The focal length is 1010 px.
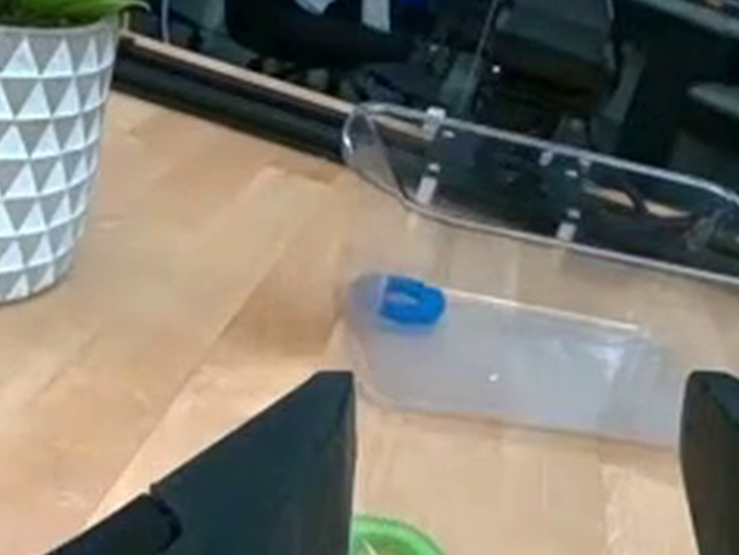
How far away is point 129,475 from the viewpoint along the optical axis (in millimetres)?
375

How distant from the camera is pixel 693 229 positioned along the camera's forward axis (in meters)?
0.576

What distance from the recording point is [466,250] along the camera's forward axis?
0.424 metres

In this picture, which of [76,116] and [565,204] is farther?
[565,204]

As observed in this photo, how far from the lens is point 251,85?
2.743ft

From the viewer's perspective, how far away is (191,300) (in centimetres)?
51.0

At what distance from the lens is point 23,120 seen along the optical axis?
0.417 metres

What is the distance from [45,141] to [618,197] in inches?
12.63

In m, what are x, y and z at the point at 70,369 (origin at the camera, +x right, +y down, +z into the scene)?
(-0.124, 0.038, 0.426)

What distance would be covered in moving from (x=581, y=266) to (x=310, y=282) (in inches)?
7.17

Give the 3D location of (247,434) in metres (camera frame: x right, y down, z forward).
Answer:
(-0.010, 0.013, 0.087)

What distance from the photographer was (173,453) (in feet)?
1.291

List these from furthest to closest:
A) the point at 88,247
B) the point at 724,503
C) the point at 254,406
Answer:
the point at 88,247
the point at 254,406
the point at 724,503

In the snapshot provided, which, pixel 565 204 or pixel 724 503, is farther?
pixel 565 204

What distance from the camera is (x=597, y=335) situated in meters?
0.458

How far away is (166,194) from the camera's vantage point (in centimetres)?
62.4

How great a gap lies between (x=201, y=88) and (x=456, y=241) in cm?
44.5

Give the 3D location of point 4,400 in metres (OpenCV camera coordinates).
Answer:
(-0.140, 0.047, 0.396)

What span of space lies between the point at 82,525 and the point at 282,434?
28.1 cm

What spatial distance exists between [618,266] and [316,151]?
1.275ft

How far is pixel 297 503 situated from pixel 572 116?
2.213ft

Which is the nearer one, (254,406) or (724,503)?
(724,503)

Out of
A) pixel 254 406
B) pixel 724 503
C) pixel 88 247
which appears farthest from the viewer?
pixel 88 247
